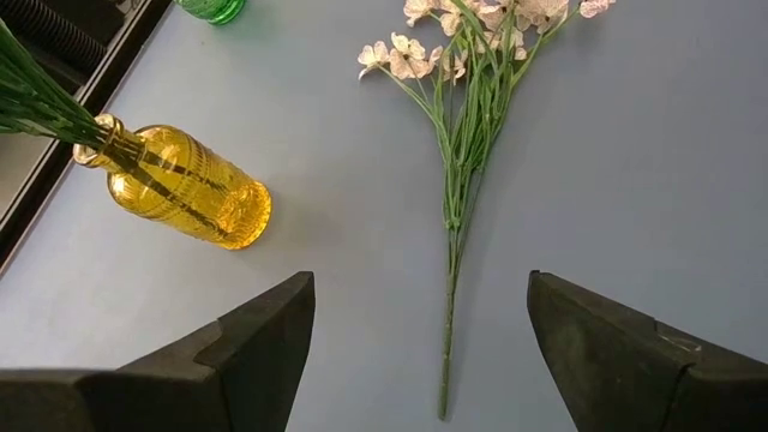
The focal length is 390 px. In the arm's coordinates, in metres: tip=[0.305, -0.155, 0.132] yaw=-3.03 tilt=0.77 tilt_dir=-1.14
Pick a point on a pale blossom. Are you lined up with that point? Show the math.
Pale blossom: at (375, 55)
Where the gripper would land, going straight down: (474, 332)
Gap right in the image ≈ -0.061 m
Gap up in the image ≈ 0.220 m
Image right, in the arm's axes = (cos(yaw), sin(yaw)) = (cos(-3.03), sin(-3.03)) = (-0.994, -0.111)
Image up, in the arm's axes = (-sin(yaw), cos(yaw)) = (0.111, -0.994)
Move = gap right × image right + gap up × image up = -0.061 × (-0.994, -0.111) + 0.220 × (0.111, -0.994) = (0.085, -0.212) m
New position = tip + move = (0.305, -0.155) + (0.085, -0.212) = (0.390, -0.367) m
Length of the move = √(0.085² + (-0.212)²) = 0.228 m
Lined up (within 0.02 m)? 0.228 ≥ 0.02, so no
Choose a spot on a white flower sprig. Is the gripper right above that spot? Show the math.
White flower sprig: at (486, 55)
Where the gripper would land, going straight down: (474, 332)
Gap right in the image ≈ 0.027 m
Gap up in the image ≈ 0.183 m
Image right, in the arm's axes = (cos(yaw), sin(yaw)) = (cos(-3.03), sin(-3.03)) = (-0.994, -0.111)
Image up, in the arm's axes = (-sin(yaw), cos(yaw)) = (0.111, -0.994)
Move = gap right × image right + gap up × image up = 0.027 × (-0.994, -0.111) + 0.183 × (0.111, -0.994) = (-0.007, -0.185) m
New position = tip + move = (0.305, -0.155) + (-0.007, -0.185) = (0.298, -0.340) m
Length of the move = √((-0.007)² + (-0.185)²) = 0.185 m
Lined up (within 0.02 m)? 0.185 ≥ 0.02, so no
